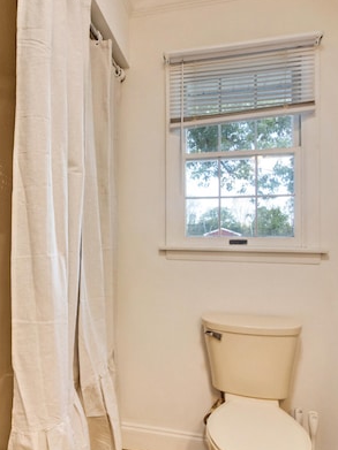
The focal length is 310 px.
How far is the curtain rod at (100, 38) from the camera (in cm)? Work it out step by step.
Edge pixels: (89, 26), (125, 80)
Actual span ≈ 34.0 cm
Span in pixels = √((125 - 89)² + (80 - 26)²) = 65 px
Depth = focal length × actual span / span in pixels = 310 × 34.0 / 65 = 162.2 cm
